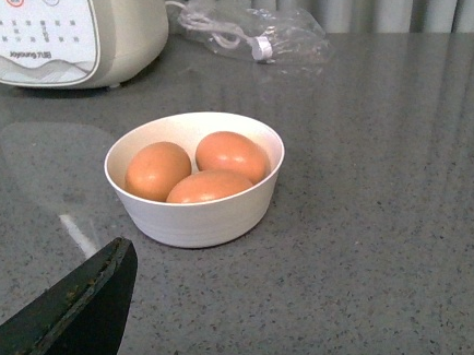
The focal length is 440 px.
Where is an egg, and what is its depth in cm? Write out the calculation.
Position in the image: (223, 150)
Opposite edges: (198, 145), (267, 164)
Size in the image = √((267 − 198)² + (164 − 145)²) = 72 px
True size ≈ 5.3 cm
Depth = focal length × true size ÷ size in the image = 440 × 5.3 ÷ 72 = 32.4 cm
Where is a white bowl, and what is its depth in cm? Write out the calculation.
Position in the image: (201, 224)
Opposite edges: (108, 179), (275, 179)
Size in the image = 275 − 108 = 167 px
True size ≈ 10.4 cm
Depth = focal length × true size ÷ size in the image = 440 × 10.4 ÷ 167 = 27.4 cm
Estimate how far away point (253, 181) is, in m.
0.299
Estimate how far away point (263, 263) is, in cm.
26.6
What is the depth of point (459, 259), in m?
0.266
